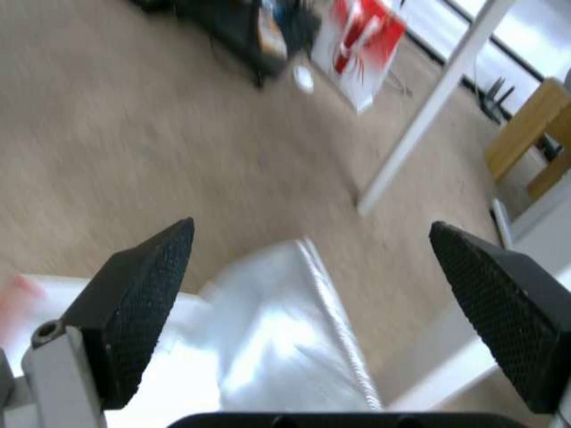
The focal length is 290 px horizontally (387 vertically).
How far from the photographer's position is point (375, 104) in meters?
1.34

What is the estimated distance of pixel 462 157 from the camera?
150.6cm

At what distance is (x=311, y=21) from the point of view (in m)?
1.31

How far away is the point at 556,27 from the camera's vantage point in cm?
215.1

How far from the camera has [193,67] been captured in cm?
86.8

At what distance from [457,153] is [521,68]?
1.25m

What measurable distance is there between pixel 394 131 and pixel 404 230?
0.51 metres

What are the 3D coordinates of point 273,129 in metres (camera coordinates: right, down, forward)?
(-0.038, -0.198, 0.884)

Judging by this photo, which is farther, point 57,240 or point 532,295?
point 57,240

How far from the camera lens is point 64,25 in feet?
2.38

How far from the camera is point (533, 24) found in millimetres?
2188

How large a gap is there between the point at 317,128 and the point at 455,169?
79.5 centimetres

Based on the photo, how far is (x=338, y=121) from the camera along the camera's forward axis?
3.601ft

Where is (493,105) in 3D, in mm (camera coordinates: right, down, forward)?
(1734, -692, 2389)

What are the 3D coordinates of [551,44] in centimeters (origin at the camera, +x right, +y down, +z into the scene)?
(203.4, -99.1, 220.3)

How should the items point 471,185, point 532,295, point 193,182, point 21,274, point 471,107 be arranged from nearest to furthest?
point 532,295 → point 21,274 → point 193,182 → point 471,185 → point 471,107

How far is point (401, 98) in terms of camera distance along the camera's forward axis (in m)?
1.56

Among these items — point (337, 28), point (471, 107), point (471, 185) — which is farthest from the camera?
point (471, 107)

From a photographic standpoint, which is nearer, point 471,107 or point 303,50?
point 303,50

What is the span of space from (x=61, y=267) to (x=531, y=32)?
307.0cm

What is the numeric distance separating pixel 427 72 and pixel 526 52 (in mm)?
858

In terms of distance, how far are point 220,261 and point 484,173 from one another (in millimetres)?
1550
